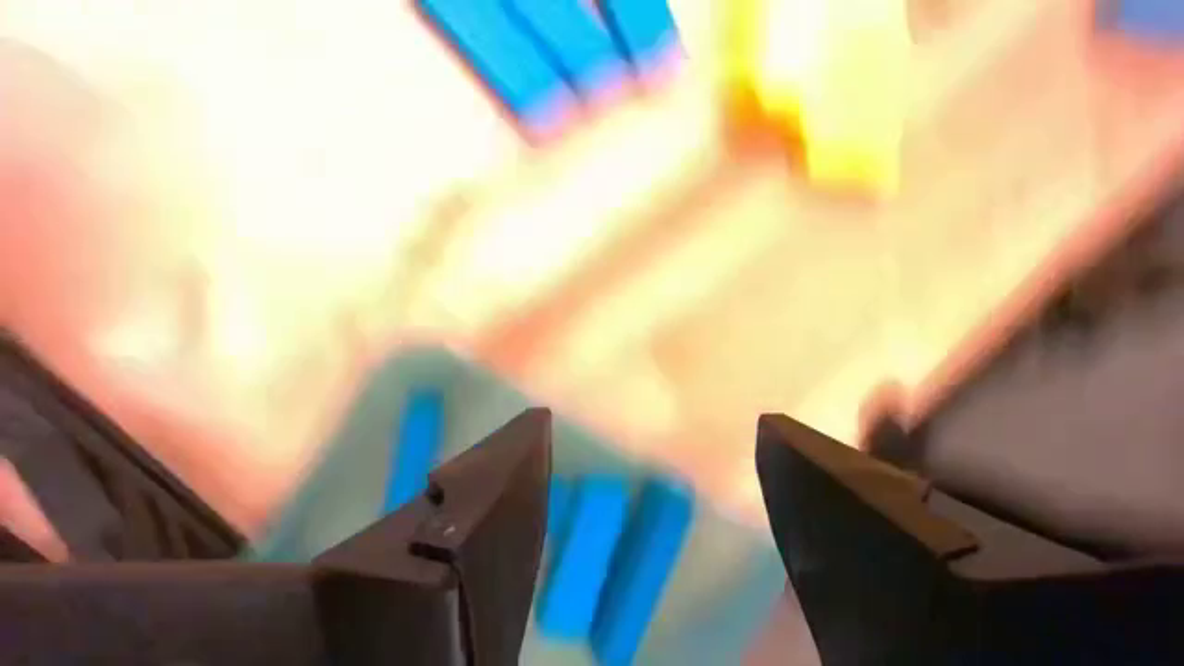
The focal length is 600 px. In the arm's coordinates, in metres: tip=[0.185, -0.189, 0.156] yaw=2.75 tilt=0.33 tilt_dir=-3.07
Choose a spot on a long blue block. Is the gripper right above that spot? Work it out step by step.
Long blue block: at (420, 424)
Spot straight below the gripper: (513, 310)
Gap right in the picture ~ -0.042 m
Gap up in the picture ~ -0.048 m
Picture right, in the arm's axes = (cos(yaw), sin(yaw)) = (cos(2.75), sin(2.75)) = (-0.924, 0.382)
Picture up, in the arm's axes = (-sin(yaw), cos(yaw)) = (-0.382, -0.924)
Move = gap right * picture right + gap up * picture up = -0.042 * (-0.924, 0.382) + (-0.048) * (-0.382, -0.924) = (0.057, 0.028) m
Target = tip + move = (0.185, -0.189) + (0.057, 0.028) = (0.242, -0.161) m
Length of the move = sqrt(0.057**2 + 0.028**2) = 0.064 m
Lined up (within 0.02 m)? 0.064 >= 0.02, so no
